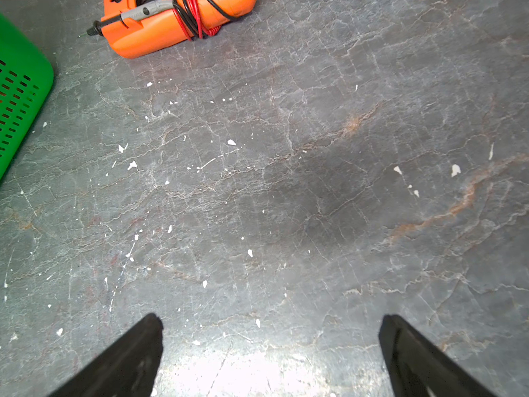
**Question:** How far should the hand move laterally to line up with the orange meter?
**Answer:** 12.8cm to the left or so.

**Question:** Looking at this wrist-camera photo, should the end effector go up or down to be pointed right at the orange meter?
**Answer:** Move up in the image.

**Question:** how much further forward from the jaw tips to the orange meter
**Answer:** Around 21.0cm forward.

